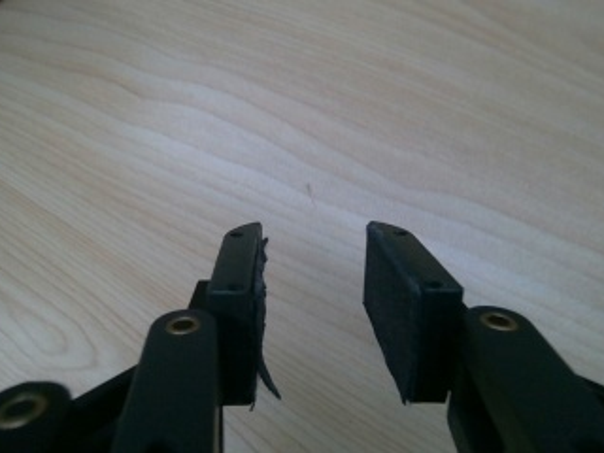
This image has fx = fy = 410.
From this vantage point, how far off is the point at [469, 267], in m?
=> 0.162 metres
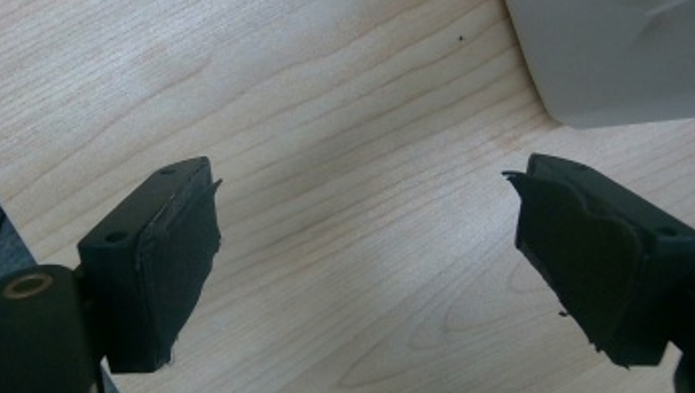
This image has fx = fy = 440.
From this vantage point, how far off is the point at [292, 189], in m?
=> 0.164 metres
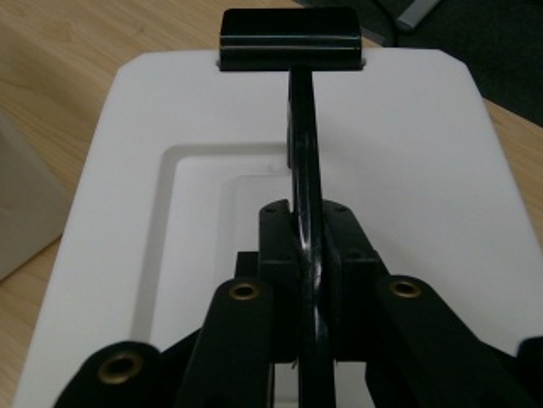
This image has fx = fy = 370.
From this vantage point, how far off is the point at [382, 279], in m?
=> 0.071 metres
